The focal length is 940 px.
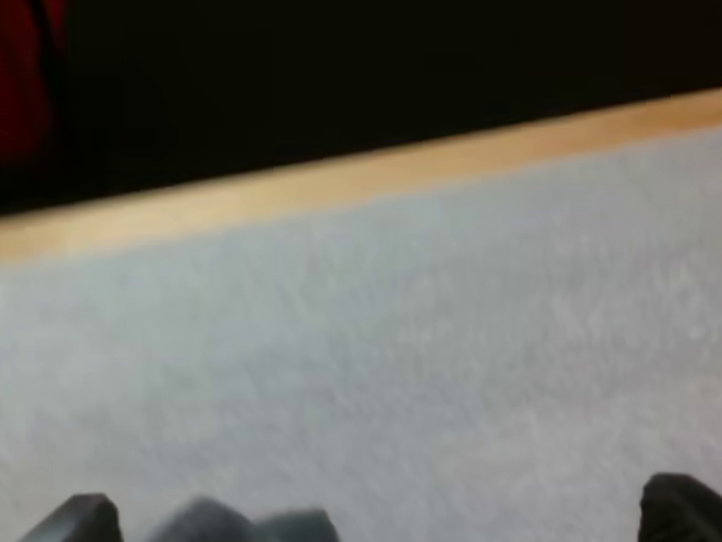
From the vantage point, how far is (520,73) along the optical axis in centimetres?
113.7

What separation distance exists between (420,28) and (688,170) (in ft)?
1.567

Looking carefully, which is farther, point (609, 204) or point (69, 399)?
point (609, 204)

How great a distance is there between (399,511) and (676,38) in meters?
0.749

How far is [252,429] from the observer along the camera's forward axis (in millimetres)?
605

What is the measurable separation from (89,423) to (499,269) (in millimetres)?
305

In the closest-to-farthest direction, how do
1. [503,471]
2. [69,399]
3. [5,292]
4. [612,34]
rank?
[503,471], [69,399], [5,292], [612,34]

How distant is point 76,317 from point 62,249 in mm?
86

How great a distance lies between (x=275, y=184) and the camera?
2.596 feet

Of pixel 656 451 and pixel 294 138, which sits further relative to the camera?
pixel 294 138

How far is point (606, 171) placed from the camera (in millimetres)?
754

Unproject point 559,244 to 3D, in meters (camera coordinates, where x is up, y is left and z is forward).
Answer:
(0.019, -0.146, 0.701)

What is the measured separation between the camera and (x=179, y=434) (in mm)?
607

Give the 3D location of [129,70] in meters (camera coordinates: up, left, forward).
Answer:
(0.255, 0.295, 1.221)

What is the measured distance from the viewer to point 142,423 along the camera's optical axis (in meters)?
0.617

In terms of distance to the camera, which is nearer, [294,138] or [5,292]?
[5,292]

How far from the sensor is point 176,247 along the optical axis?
2.439ft

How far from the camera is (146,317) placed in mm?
689

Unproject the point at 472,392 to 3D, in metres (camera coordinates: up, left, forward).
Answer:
(-0.078, -0.072, 0.609)

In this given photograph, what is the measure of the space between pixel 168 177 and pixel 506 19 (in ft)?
1.536

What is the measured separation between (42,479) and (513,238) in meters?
0.371

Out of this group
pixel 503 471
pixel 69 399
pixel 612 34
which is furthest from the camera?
pixel 612 34

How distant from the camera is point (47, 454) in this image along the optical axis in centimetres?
60.5
